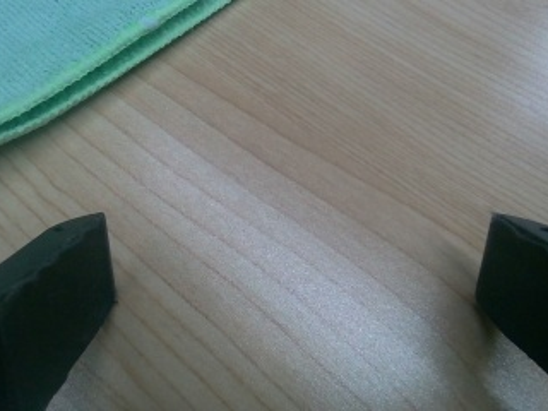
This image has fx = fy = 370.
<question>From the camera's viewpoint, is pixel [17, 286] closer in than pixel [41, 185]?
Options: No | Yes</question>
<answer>Yes</answer>
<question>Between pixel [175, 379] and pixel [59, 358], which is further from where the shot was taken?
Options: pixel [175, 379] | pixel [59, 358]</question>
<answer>pixel [175, 379]</answer>
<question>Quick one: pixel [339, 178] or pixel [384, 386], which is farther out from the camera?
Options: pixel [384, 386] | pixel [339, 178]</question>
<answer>pixel [339, 178]</answer>
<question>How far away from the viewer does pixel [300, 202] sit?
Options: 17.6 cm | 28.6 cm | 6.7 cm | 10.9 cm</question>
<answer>10.9 cm</answer>
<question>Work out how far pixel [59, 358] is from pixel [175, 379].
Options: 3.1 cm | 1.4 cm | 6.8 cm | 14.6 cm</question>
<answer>3.1 cm</answer>
